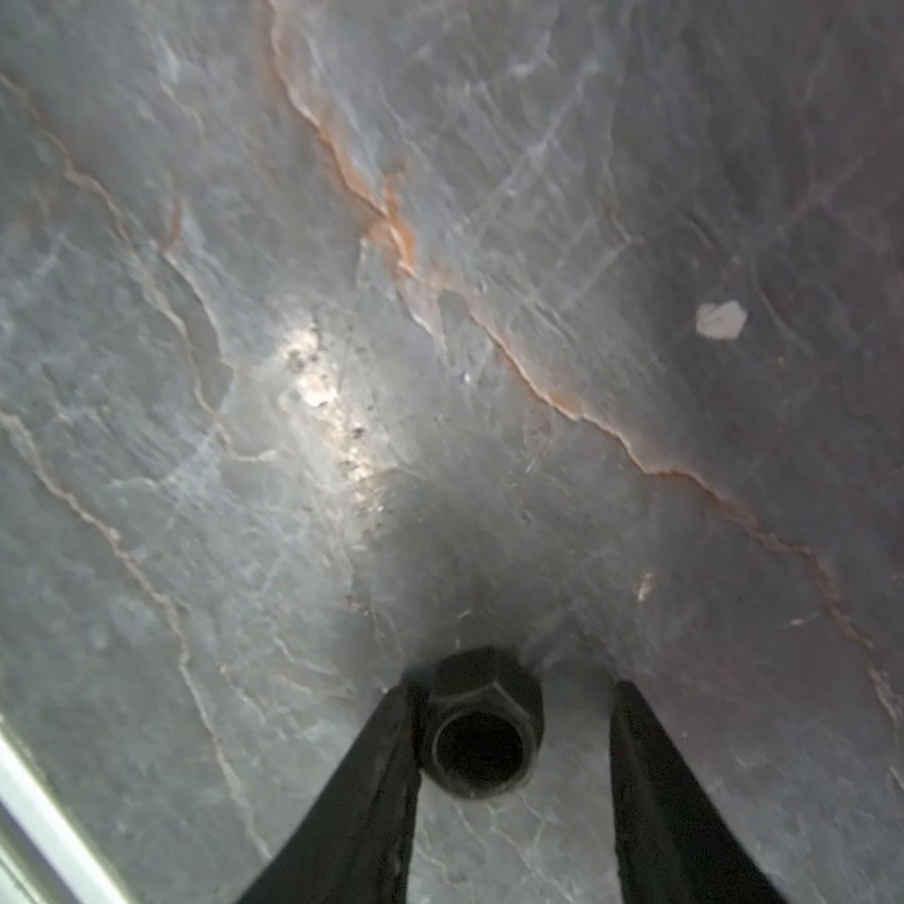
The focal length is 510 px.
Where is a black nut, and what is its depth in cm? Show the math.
Location: (484, 694)
Endpoints: (424, 715), (543, 731)
Apparent span = √((543 - 424)² + (731 - 715)²) = 120 px
Real span ≈ 2.0 cm
Distance = focal length · real span / apparent span = 510 · 2.0 / 120 = 8.5 cm
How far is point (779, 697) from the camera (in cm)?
9.9
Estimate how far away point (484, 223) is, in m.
0.08
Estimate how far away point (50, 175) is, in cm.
7.8
